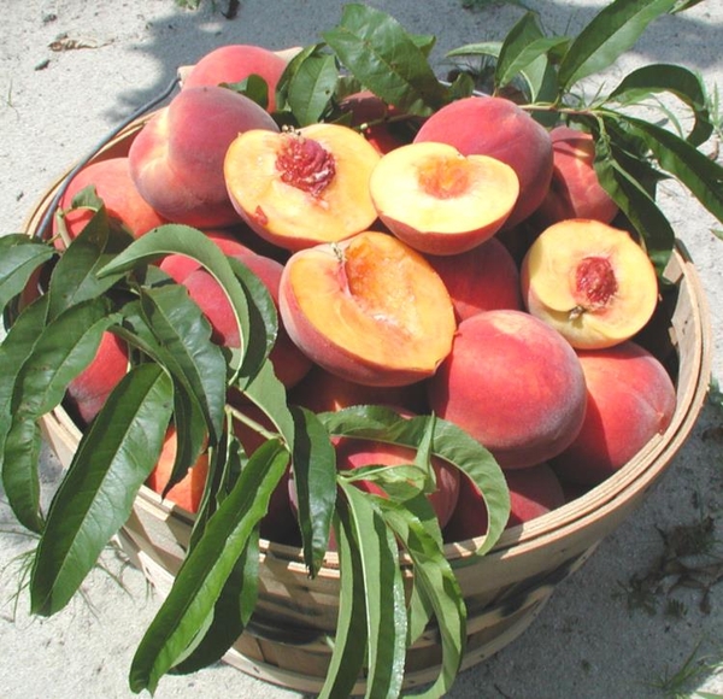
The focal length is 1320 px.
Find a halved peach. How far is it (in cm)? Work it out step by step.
Position in the image: (368, 310)
Edges: (283, 274), (451, 345)
Size in pixels = sqrt((451 - 283)^2 + (345 - 274)^2) = 182 px
Real size ≈ 8.7 cm
Depth = focal length * real size / size in pixels = 1320 * 8.7 / 182 = 63.1 cm
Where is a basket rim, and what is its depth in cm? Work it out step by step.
Position in the image: (519, 532)
Edges: (52, 411), (669, 459)
Size in pixels = sqrt((669 - 52)^2 + (459 - 411)^2) = 619 px
Real size ≈ 28.9 cm
Depth = focal length * real size / size in pixels = 1320 * 28.9 / 619 = 61.6 cm
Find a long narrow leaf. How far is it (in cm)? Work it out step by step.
Position in the image: (209, 568)
Edges: (136, 691), (281, 442)
Size in pixels = sqrt((281 - 136)^2 + (691 - 442)^2) = 288 px
Real size ≈ 11.5 cm
Depth = focal length * real size / size in pixels = 1320 * 11.5 / 288 = 52.7 cm
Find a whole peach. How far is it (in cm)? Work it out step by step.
Position in the image: (511, 387)
Edges: (458, 327), (565, 446)
Size in pixels = sqrt((565 - 458)^2 + (446 - 327)^2) = 160 px
Real size ≈ 7.6 cm
Depth = focal length * real size / size in pixels = 1320 * 7.6 / 160 = 62.7 cm
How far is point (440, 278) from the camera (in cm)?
66.7
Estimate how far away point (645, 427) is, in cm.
65.8
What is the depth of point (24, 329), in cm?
59.8
